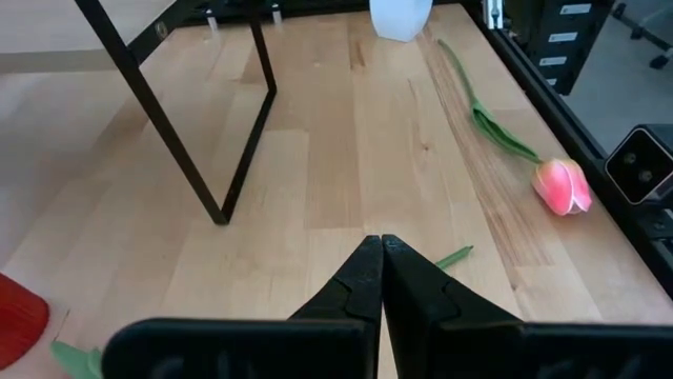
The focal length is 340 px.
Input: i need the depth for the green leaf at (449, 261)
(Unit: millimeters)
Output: 238 millimeters
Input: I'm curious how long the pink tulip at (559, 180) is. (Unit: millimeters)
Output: 42 millimeters
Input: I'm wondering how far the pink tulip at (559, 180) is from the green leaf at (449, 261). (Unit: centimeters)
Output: 10.2 centimeters
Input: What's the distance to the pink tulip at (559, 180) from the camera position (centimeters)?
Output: 24.6 centimeters
